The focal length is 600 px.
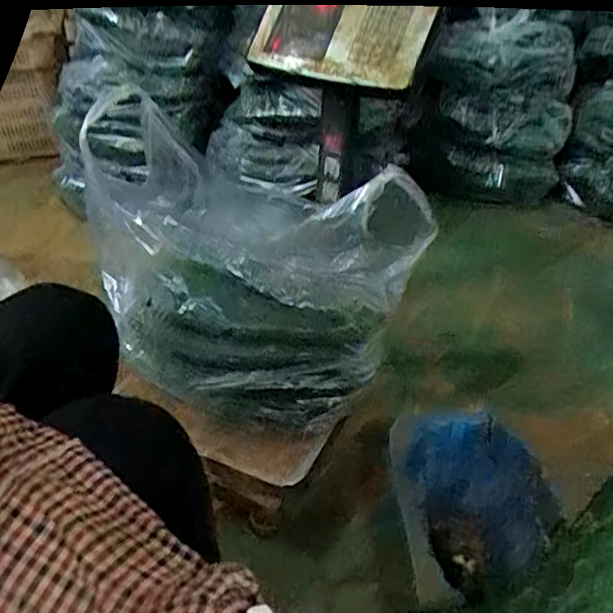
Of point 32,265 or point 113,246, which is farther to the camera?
point 32,265

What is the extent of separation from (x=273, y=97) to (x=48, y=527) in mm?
1219

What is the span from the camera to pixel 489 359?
1.162 m

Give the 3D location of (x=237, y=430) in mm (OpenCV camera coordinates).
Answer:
(-89, 160, 772)

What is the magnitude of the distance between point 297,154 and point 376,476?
2.576ft

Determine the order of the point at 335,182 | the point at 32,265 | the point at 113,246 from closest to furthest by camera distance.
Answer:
the point at 113,246 < the point at 335,182 < the point at 32,265

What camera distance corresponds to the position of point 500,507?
28.96 inches

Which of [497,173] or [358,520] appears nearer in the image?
[358,520]

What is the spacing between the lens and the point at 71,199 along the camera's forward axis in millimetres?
1601

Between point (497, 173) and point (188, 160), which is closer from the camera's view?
point (188, 160)

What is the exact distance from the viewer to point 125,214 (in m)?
0.709

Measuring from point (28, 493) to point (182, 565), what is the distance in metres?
0.073

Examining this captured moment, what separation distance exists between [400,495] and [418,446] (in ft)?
0.238

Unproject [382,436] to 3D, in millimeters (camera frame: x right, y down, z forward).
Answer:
(103, 176, 807)

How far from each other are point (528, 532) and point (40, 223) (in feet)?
4.679

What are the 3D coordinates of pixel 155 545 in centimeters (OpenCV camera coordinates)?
(-6.7, 10.5, 26.4)

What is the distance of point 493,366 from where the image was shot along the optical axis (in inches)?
45.09

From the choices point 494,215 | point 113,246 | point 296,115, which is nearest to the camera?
point 113,246

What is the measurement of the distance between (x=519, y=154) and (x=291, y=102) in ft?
4.799

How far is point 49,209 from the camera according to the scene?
1618mm

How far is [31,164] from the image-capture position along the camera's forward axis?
1657mm

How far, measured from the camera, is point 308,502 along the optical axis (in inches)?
33.39

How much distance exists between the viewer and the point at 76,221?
1591 mm
